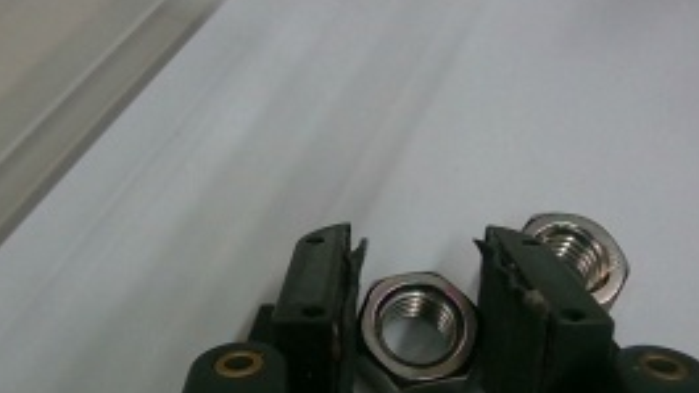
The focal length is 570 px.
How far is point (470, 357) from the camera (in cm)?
8.9
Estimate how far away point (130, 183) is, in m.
0.124
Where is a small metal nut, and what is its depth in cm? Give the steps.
Pixel: (412, 296)
Edge pixels: (362, 337), (473, 337)
Size in the image = 473 − 362 = 111 px
True size ≈ 1.7 cm
Distance from the camera = focal length × true size / size in the image = 570 × 1.7 / 111 = 8.7 cm
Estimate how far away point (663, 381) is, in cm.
6.4
